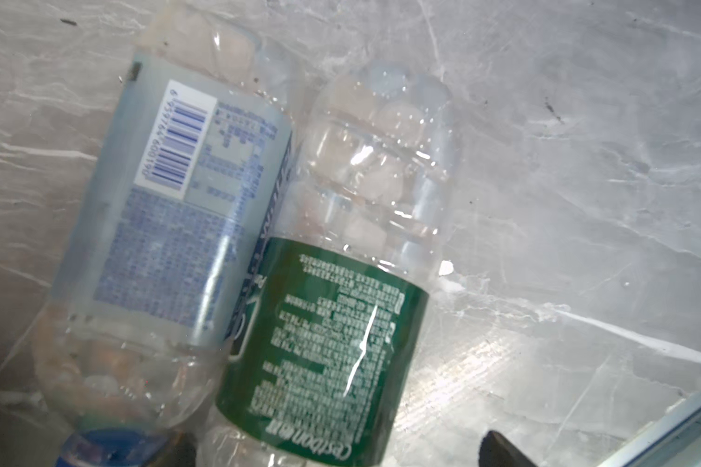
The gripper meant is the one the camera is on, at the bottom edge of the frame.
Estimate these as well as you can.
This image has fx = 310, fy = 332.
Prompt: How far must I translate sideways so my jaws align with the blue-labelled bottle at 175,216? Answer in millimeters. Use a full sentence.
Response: The left/right displacement of the blue-labelled bottle at 175,216 relative to the tool tip is 48mm to the left.

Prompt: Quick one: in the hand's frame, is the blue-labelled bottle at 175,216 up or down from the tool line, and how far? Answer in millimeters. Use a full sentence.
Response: In the gripper's frame, the vertical correction needed to align with the blue-labelled bottle at 175,216 is 60mm up.

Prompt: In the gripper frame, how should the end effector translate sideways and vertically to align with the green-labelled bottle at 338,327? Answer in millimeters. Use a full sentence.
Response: To line the gripper up with the green-labelled bottle at 338,327 in its own frame, it should move 1mm to the right and 34mm up.

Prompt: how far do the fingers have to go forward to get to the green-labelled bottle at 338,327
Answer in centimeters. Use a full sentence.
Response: For the fingertips to be even with the green-labelled bottle at 338,327, the arm must advance 1.3cm.

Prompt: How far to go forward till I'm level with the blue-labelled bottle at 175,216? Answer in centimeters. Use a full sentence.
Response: For the fingertips to be even with the blue-labelled bottle at 175,216, the arm must advance 3.1cm.

